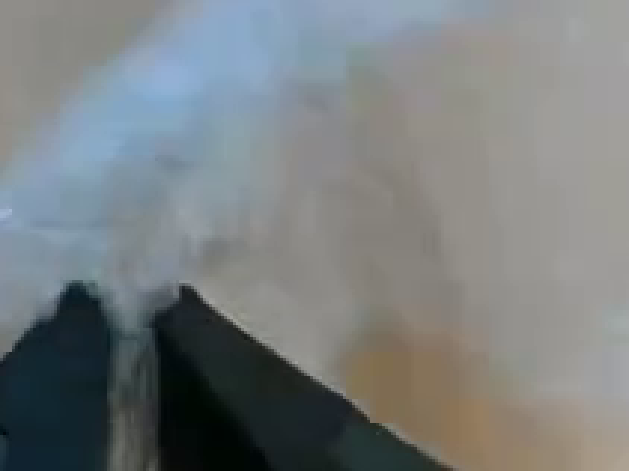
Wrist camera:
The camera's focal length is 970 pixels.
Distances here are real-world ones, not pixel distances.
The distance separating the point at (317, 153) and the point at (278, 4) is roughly 22 millimeters.
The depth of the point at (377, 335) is 146 millimeters.
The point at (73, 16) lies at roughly 132 millimeters from the camera.
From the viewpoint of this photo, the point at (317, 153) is 142 millimeters away.
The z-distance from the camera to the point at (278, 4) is 140 millimeters.
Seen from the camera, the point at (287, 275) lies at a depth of 142 millimeters.
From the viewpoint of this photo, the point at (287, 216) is 141 millimeters away.
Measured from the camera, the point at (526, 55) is 151 millimeters away.
